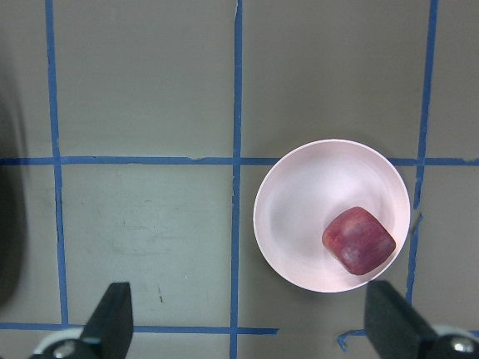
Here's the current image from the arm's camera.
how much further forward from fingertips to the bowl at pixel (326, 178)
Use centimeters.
35.7 centimeters.
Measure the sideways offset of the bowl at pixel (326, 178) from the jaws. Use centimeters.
Right by 11.9 centimeters.
